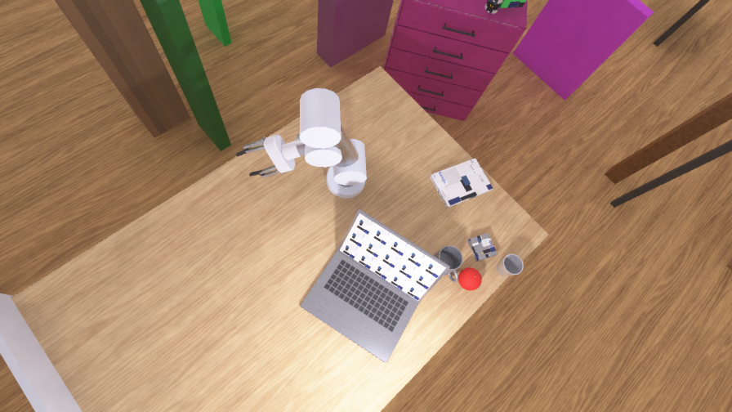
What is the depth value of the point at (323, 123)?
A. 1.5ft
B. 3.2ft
B.
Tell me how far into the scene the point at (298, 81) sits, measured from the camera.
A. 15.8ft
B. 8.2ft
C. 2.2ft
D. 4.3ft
B.
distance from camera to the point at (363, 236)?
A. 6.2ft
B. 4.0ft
B.
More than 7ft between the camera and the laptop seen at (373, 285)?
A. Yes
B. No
B.
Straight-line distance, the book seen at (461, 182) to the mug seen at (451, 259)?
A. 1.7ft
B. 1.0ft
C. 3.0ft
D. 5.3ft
B.
